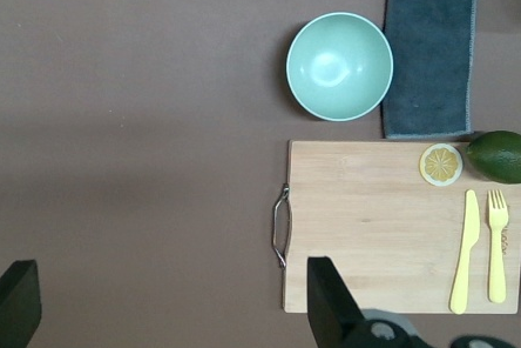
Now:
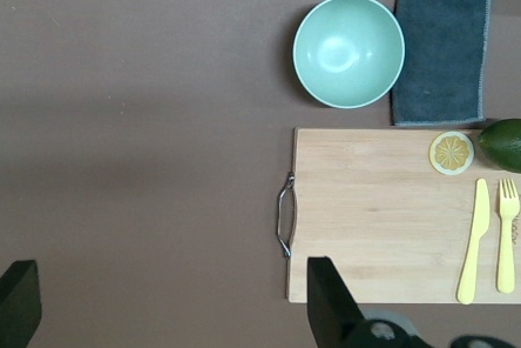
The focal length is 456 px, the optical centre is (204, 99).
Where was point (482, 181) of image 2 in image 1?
[471, 192]
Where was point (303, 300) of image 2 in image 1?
[300, 307]
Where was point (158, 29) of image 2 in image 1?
[158, 46]
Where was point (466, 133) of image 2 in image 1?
[454, 145]
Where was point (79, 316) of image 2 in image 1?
[78, 326]
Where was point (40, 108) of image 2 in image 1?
[43, 121]
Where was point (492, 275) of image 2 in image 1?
[483, 285]
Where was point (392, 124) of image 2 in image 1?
[383, 136]
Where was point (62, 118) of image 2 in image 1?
[64, 130]
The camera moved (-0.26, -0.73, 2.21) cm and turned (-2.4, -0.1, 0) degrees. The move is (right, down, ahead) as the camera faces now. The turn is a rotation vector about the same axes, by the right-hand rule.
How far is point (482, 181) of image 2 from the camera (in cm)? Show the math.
Match in image 1: (471, 192)
Lens distortion: small
Corrected for the turn = (471, 192) rotated by (2.4, 0.1, 0) degrees = (470, 172)
Disparity in x = 470 - 482 = -12 px
Pixels from centre = 470 - 204 = 266 px
Depth = (focal length · move right - pixels from centre · move ahead) / disparity = (456 · (-0.26) - 266 · 2.21) / (-12) = (-118.56 - 587.86) / (-12) = -706.42 / (-12) = 58.9 cm
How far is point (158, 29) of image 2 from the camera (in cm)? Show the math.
Match in image 1: (158, 46)
Lens distortion: small
Corrected for the turn = (158, 46) rotated by (2.4, 0.1, 0) degrees = (159, 27)
Disparity in y = 27 - 29 = -2 px, too small to triangulate
Depth ≈ 57.4 cm
